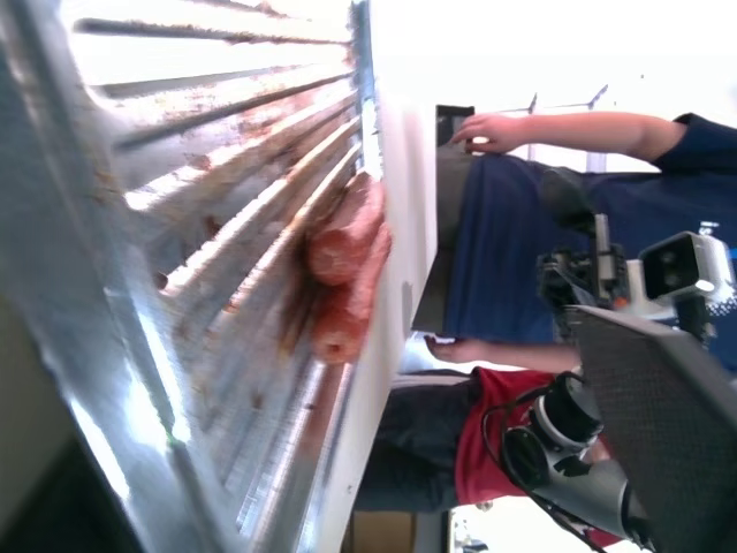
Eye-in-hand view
what depth is the point at (426, 415) at
94.1 centimeters
Find the distance between the point at (692, 256) and the camera.
29.2 centimeters
Say the depth of the point at (559, 512).
40.8 centimeters
Does the camera see the point at (396, 116) from a shorter distance than the point at (465, 349)?
Yes
camera to the point at (35, 278) distance pls
7.8 centimeters
Could you estimate how far the point at (536, 407) is from the camera?
41.7 centimeters
